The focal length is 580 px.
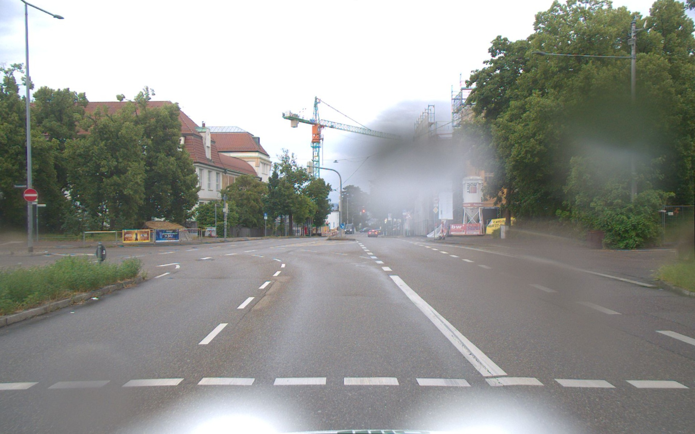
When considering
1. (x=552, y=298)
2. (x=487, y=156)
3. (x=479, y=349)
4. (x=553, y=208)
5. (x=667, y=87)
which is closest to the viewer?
(x=479, y=349)

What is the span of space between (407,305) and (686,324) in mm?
4436

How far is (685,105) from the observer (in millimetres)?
35489

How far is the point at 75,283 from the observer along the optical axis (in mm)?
12242

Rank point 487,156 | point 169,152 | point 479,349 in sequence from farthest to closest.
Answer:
1. point 169,152
2. point 487,156
3. point 479,349

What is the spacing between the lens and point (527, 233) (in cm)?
4183

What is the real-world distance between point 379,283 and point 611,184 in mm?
20466

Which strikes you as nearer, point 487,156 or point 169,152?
point 487,156

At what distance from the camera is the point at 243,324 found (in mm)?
8598

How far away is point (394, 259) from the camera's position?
74.7 ft

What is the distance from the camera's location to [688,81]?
36.6m

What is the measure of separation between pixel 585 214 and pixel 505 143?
740 centimetres

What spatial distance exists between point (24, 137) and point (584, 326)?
47833 millimetres

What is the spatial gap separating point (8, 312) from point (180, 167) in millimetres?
50118

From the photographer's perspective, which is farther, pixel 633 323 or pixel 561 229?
pixel 561 229

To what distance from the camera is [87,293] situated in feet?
39.4

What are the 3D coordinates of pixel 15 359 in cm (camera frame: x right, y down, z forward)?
(-391, 161, 678)

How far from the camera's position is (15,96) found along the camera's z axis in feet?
151

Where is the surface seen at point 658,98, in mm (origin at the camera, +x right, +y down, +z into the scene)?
(17236, -6166, 32965)

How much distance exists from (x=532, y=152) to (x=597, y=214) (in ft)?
16.4

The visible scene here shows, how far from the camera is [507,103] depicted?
39.7 meters

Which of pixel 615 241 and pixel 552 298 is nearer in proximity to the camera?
pixel 552 298

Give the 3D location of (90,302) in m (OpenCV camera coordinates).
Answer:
(-5.24, 1.69, 11.66)
